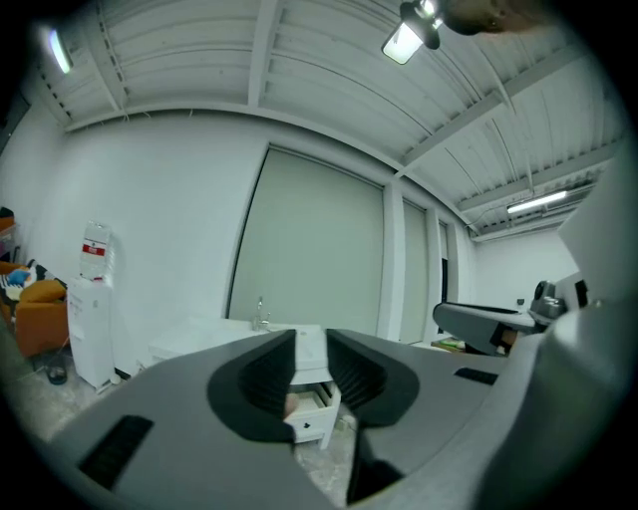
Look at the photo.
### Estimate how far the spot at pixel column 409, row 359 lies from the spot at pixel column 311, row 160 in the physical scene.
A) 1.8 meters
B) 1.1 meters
A) 1.8 meters

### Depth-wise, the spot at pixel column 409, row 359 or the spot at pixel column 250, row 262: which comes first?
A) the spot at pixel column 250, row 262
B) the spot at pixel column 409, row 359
B) the spot at pixel column 409, row 359

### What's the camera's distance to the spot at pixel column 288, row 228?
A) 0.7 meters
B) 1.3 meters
B) 1.3 meters

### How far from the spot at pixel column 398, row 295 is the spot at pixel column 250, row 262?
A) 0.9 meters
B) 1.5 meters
B) 1.5 meters

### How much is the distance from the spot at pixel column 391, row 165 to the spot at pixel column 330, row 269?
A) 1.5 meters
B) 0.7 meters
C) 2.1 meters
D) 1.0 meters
A) 1.5 meters

